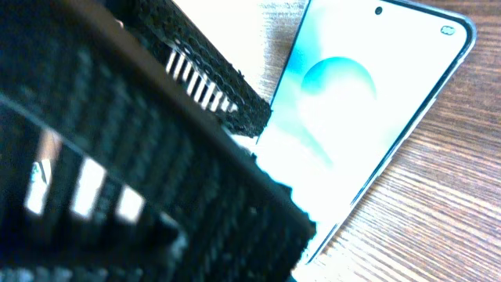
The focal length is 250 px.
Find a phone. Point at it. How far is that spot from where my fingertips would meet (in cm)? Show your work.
Where the fingertips would meet: at (247, 233), depth ≈ 9.5 cm
Phone: at (380, 50), depth ≈ 10.5 cm
Ahead = object depth − fingertip depth = 10.5 − 9.5 = 1.0 cm
Right of the fingertips ≈ 5.5 cm
Down from the fingertips ≈ -7.2 cm
Total distance = √(ahead² + right² + down²) = √(1.0² + 5.5² + (-7.2)²) = 9.1 cm
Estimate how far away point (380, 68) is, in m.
0.107
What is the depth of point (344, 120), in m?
0.122
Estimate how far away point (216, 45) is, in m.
0.182
